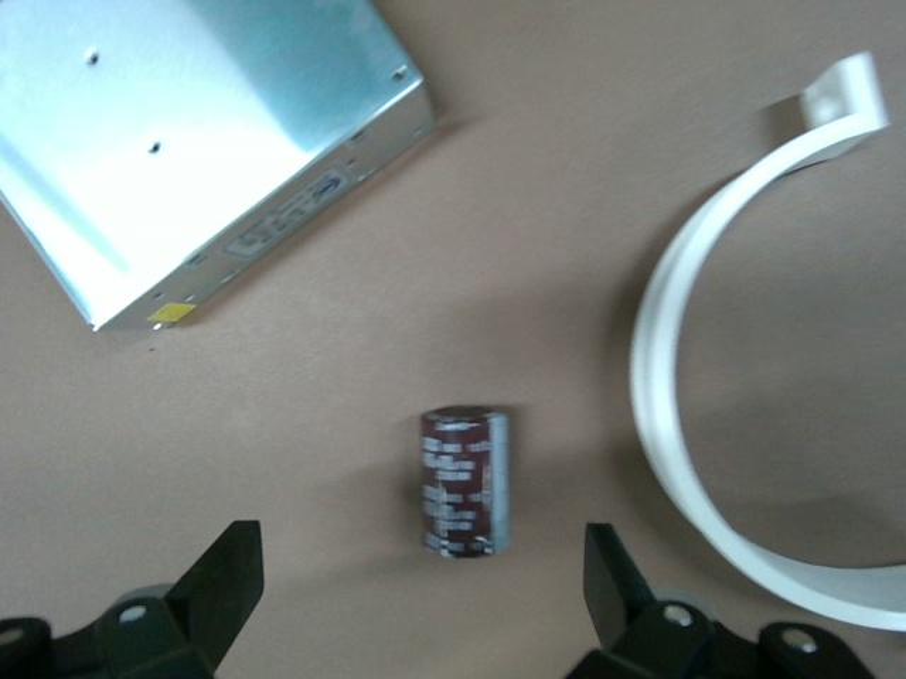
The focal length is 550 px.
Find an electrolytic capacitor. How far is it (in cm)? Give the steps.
Position in the image: (463, 483)
Edge pixels: (423, 482), (510, 482)
Span in pixels = 510 - 423 = 87 px
Actual span ≈ 2.9 cm
Depth = focal length · actual span / span in pixels = 550 · 2.9 / 87 = 18.3 cm
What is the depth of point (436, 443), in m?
0.179
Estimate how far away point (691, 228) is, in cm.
18.0
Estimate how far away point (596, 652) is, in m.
0.087
